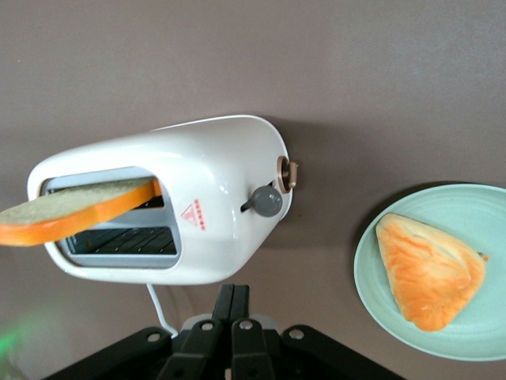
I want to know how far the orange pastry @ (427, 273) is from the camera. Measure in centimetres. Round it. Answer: 29
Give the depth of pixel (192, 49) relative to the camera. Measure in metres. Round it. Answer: 0.36
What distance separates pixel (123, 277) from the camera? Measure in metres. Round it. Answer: 0.28
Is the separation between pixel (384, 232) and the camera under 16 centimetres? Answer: nope
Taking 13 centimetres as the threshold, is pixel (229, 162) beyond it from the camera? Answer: yep
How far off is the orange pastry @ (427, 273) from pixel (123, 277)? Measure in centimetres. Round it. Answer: 29
